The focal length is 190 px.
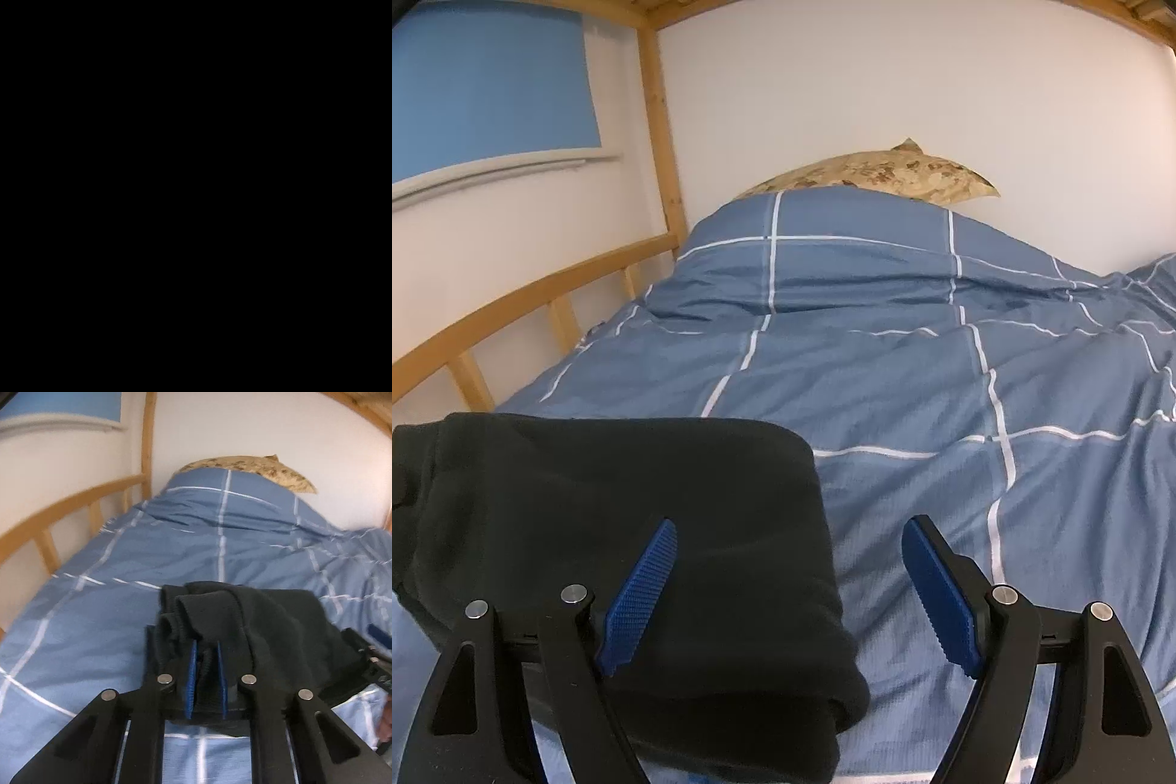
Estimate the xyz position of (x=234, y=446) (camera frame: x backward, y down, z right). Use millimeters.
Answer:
(-824, -819, 207)

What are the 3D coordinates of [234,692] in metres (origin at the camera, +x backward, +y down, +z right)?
(-0.066, 0.042, 0.015)

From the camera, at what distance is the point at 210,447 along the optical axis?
0.848 metres

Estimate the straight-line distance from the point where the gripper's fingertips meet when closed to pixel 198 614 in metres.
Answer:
0.022

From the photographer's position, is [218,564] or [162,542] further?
[162,542]

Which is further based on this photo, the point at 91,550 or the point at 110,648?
the point at 91,550

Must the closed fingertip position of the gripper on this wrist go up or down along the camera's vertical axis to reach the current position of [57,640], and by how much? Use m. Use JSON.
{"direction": "down", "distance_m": 0.050}

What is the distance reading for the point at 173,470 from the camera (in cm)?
96.7

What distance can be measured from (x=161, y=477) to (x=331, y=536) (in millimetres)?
1043

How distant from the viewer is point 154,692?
65 millimetres

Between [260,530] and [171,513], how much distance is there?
33.5 cm

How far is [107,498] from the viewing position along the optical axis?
2.268 ft

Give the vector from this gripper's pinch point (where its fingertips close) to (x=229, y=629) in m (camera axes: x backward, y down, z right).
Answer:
(-0.005, -0.010, 0.018)

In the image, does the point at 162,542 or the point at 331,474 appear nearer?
the point at 162,542

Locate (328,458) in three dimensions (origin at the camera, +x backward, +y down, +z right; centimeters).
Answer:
(-72.1, -82.7, 80.1)

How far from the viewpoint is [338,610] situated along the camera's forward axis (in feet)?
1.194

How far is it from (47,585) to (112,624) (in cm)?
24.4

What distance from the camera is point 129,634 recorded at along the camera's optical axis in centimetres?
29.4

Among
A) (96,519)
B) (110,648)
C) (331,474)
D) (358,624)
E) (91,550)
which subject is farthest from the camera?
(331,474)

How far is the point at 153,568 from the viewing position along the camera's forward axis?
43.2 cm

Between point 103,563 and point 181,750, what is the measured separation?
0.444m

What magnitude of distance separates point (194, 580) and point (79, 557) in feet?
1.173

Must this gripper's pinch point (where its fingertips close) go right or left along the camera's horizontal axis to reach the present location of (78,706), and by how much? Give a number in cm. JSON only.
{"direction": "left", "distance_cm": 17.5}

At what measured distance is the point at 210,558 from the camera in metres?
0.484

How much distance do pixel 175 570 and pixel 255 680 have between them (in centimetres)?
38.6

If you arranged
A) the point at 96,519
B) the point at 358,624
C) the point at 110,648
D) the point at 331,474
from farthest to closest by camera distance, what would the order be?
the point at 331,474, the point at 96,519, the point at 358,624, the point at 110,648

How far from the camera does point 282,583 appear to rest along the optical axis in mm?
427
